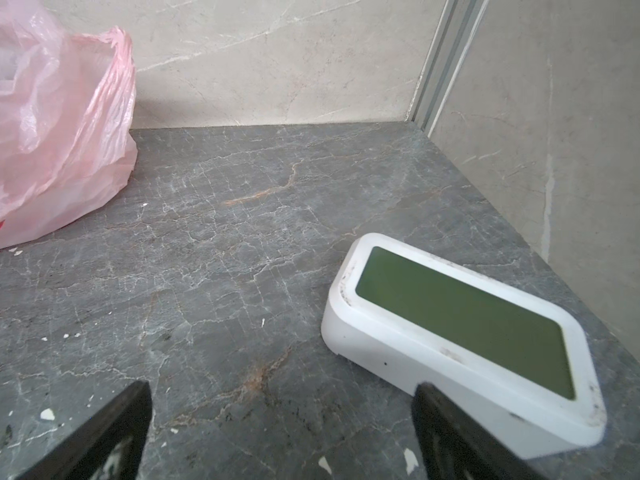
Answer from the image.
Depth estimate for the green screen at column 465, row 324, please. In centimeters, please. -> 16.3 centimeters
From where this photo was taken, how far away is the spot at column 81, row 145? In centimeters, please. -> 18.5 centimeters
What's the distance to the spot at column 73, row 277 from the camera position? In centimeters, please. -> 19.3 centimeters
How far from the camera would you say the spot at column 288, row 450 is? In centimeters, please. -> 14.8 centimeters
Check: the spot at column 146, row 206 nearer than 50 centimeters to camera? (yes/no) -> Yes
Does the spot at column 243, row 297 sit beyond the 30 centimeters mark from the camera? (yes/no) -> No
